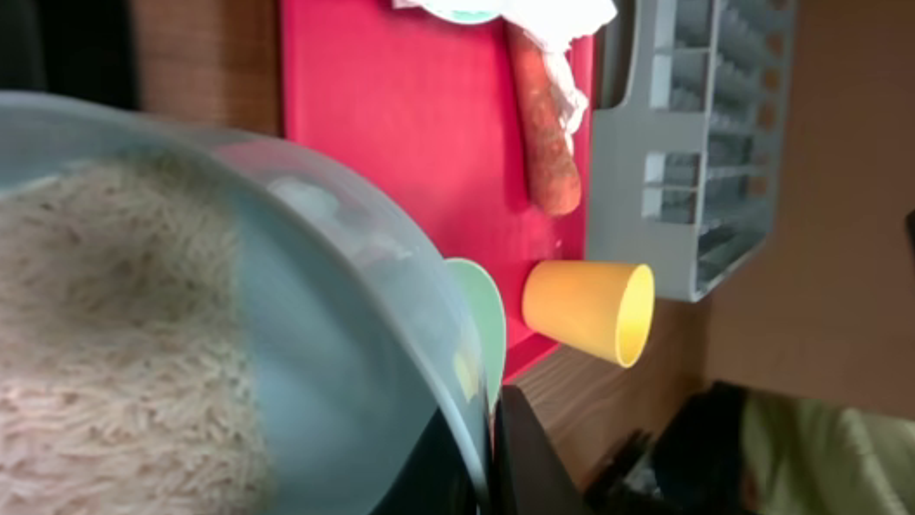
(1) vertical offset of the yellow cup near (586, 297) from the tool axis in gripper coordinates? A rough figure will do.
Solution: Down by 6in
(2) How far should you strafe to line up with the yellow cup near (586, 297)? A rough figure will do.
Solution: Right by 3in
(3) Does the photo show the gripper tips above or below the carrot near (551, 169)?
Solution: Below
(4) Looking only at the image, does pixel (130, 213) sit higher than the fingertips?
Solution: Yes
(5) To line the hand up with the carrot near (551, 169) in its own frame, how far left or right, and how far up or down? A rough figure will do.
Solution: Right by 2in, then down by 3in
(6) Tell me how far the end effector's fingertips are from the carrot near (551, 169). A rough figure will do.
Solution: 12in
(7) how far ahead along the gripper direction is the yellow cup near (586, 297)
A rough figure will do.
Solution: 10in
